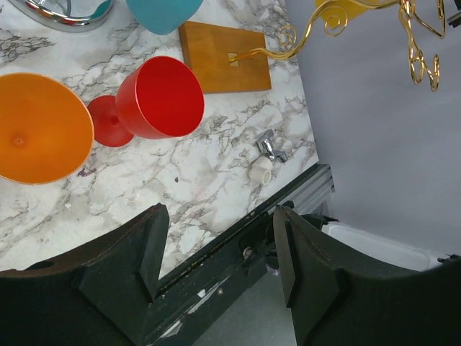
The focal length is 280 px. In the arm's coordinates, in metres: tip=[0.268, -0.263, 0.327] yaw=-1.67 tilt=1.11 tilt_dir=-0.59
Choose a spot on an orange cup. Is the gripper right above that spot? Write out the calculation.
Orange cup: pixel (47, 131)
Where the gripper would land: (66, 197)
Offset right in the image ~ -0.040 m
Offset up in the image ~ 0.069 m
Image right, in the arm's axes = (cos(yaw), sin(yaw)) = (cos(-1.67), sin(-1.67)) = (-0.099, -0.995)
Image up, in the arm's axes = (-sin(yaw), cos(yaw)) = (0.995, -0.099)
Move = offset right * image right + offset up * image up = -0.040 * (-0.099, -0.995) + 0.069 * (0.995, -0.099) = (0.073, 0.033) m
Target = tip + move = (0.268, -0.263) + (0.073, 0.033) = (0.341, -0.230) m
Distance to move = sqrt(0.073**2 + 0.033**2) = 0.080 m
Lined up (within 0.02 m)? 0.080 >= 0.02, so no
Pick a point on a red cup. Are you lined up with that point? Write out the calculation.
Red cup: pixel (157, 104)
Where the gripper would land: (66, 197)
Offset right in the image ~ 0.066 m
Offset up in the image ~ 0.112 m
Image right, in the arm's axes = (cos(yaw), sin(yaw)) = (cos(-1.67), sin(-1.67)) = (-0.099, -0.995)
Image up, in the arm's axes = (-sin(yaw), cos(yaw)) = (0.995, -0.099)
Move = offset right * image right + offset up * image up = 0.066 * (-0.099, -0.995) + 0.112 * (0.995, -0.099) = (0.105, -0.077) m
Target = tip + move = (0.268, -0.263) + (0.105, -0.077) = (0.373, -0.340) m
Distance to move = sqrt(0.105**2 + (-0.077)**2) = 0.130 m
Lined up (within 0.02 m)? 0.130 >= 0.02, so no
